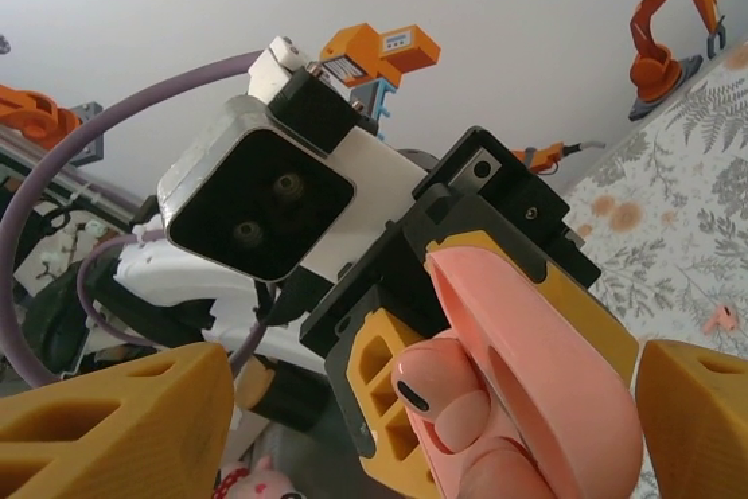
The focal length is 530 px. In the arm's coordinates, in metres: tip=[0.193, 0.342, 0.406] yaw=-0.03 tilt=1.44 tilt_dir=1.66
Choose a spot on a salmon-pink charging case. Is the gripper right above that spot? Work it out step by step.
Salmon-pink charging case: at (560, 401)
Going straight down, the gripper lands at: (469, 389)
Offset right in the image ≈ 0.022 m
Offset up in the image ≈ -0.015 m
Image right, in the arm's axes = (cos(yaw), sin(yaw)) = (cos(-0.03), sin(-0.03)) = (1.000, -0.030)
Image up, in the arm's axes = (-sin(yaw), cos(yaw)) = (0.030, 1.000)
Move = offset right × image right + offset up × image up = 0.022 × (1.000, -0.030) + (-0.015) × (0.030, 1.000) = (0.022, -0.016) m
New position = tip + move = (0.193, 0.342) + (0.022, -0.016) = (0.215, 0.326) m
Distance to move = √(0.022² + (-0.016)²) = 0.027 m
Lined up (within 0.02 m)? 0.027 ≥ 0.02, so no
